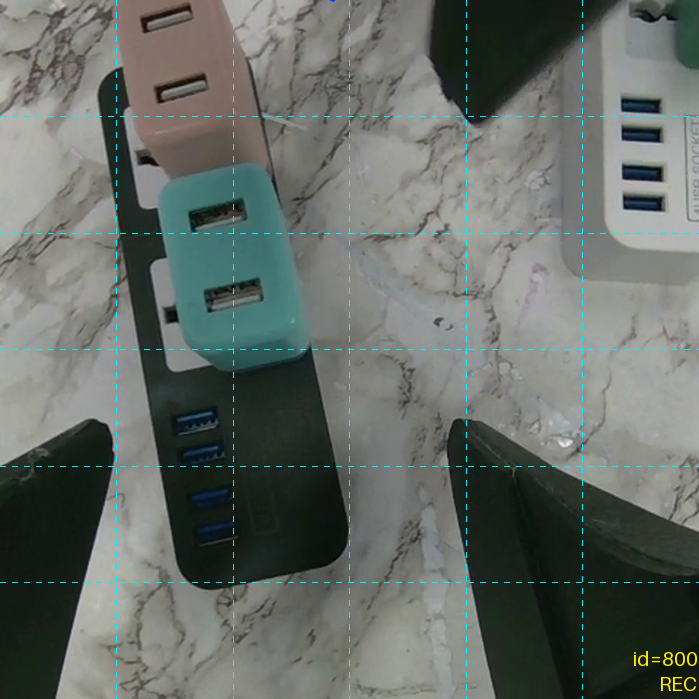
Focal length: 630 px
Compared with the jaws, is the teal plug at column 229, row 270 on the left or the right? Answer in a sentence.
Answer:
Relative to the gripper, the teal plug at column 229, row 270 is on the left.
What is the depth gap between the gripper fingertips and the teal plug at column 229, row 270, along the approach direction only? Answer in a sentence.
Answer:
The gripper's remaining advance to be level with the teal plug at column 229, row 270 is 1.9 cm.
